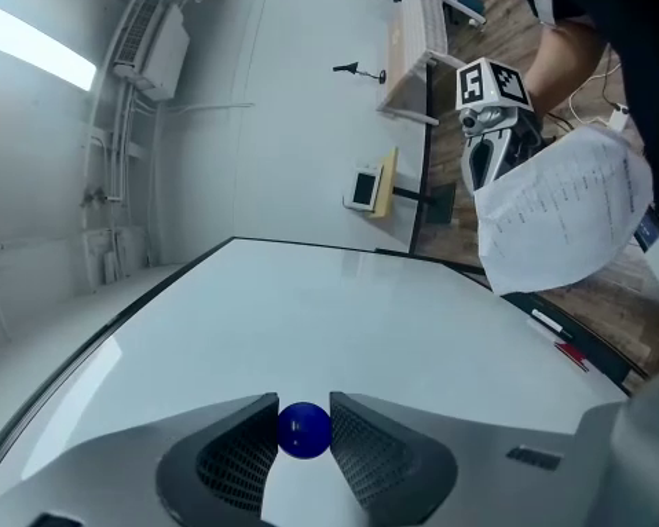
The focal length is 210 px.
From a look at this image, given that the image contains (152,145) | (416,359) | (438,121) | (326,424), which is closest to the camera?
(326,424)

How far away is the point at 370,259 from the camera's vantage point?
72.1 centimetres

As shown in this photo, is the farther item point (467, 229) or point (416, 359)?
point (467, 229)

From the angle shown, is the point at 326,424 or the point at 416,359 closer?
the point at 326,424

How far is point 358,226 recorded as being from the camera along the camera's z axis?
2312 millimetres

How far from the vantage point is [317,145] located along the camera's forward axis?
206.3cm

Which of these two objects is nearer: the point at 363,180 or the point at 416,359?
the point at 416,359

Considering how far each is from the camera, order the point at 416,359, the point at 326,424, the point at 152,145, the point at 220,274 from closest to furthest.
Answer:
the point at 326,424 < the point at 416,359 < the point at 220,274 < the point at 152,145

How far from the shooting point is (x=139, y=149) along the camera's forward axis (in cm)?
154.9

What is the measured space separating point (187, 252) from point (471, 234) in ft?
9.276

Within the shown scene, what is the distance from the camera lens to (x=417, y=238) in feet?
7.840

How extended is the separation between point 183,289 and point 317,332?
0.230 metres

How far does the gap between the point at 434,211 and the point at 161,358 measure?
96.98 inches

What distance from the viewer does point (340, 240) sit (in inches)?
90.99

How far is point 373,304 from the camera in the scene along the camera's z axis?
0.363 m

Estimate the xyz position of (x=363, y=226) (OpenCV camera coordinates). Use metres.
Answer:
(0.382, -0.413, 2.320)

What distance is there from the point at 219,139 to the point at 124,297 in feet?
5.880

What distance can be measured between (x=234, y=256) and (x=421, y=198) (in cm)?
209.1

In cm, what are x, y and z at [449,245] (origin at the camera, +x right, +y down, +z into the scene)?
(114.7, -18.9, 190.6)

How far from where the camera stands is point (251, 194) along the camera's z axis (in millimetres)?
2056

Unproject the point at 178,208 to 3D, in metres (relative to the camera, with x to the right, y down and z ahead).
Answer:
(-1.630, -0.654, 1.918)

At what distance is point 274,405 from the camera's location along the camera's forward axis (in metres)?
0.091

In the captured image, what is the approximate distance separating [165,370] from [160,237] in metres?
2.539
